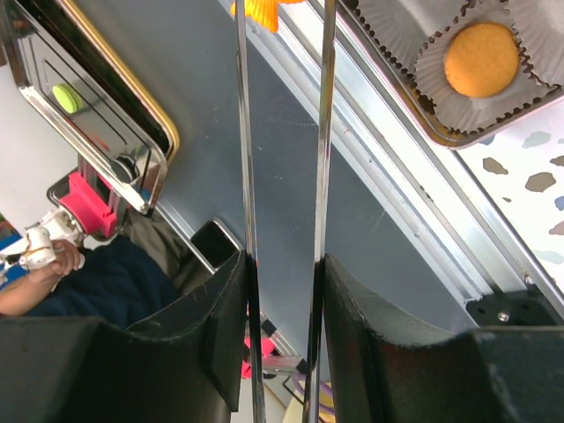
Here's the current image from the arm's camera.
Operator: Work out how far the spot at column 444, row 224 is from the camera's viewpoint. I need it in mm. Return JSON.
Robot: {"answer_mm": 311}
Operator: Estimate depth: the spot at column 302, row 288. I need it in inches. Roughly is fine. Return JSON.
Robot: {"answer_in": 21}
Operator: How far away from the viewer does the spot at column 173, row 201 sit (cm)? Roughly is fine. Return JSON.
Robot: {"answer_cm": 65}
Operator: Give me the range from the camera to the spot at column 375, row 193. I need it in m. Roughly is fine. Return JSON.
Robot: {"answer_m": 0.34}
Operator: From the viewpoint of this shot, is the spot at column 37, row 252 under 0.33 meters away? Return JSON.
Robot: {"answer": false}
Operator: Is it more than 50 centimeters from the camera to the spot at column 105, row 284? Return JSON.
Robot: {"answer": true}
